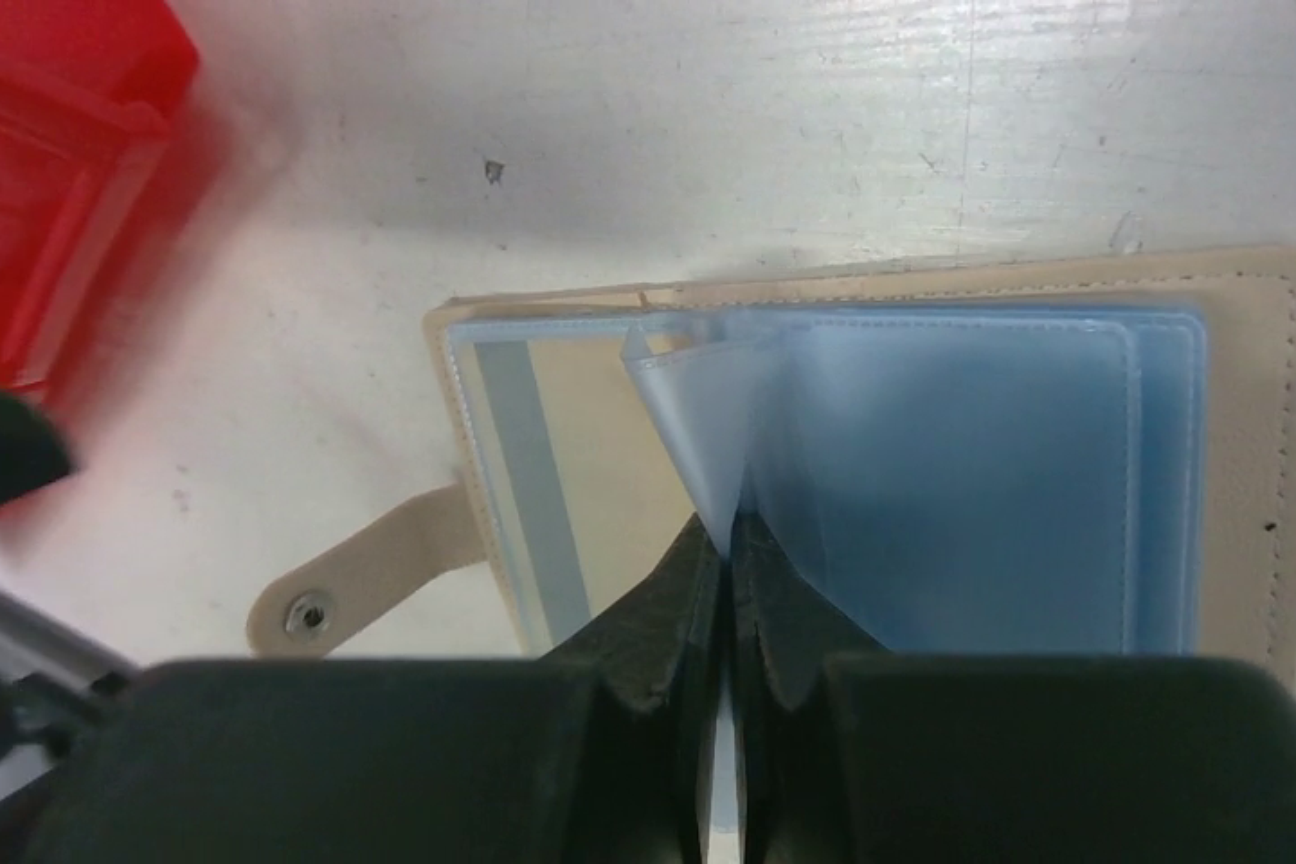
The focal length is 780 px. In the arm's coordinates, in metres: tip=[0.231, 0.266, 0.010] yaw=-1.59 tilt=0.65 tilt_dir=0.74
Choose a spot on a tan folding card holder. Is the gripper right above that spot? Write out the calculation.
Tan folding card holder: pixel (1259, 288)
Where the gripper would land: (738, 513)
Offset right in the picture: about 0.076 m
Offset up in the picture: about 0.053 m
Picture right, in the arm's axes = (cos(yaw), sin(yaw)) = (cos(-1.59), sin(-1.59)) = (-0.019, -1.000)
Picture up, in the arm's axes = (-sin(yaw), cos(yaw)) = (1.000, -0.019)
Move = offset right * picture right + offset up * picture up = 0.076 * (-0.019, -1.000) + 0.053 * (1.000, -0.019) = (0.052, -0.077) m
New position = tip + move = (0.231, 0.266) + (0.052, -0.077) = (0.283, 0.189) m
Length of the move = sqrt(0.052^2 + (-0.077)^2) = 0.093 m
Lined up (within 0.02 m)? 0.093 >= 0.02, so no
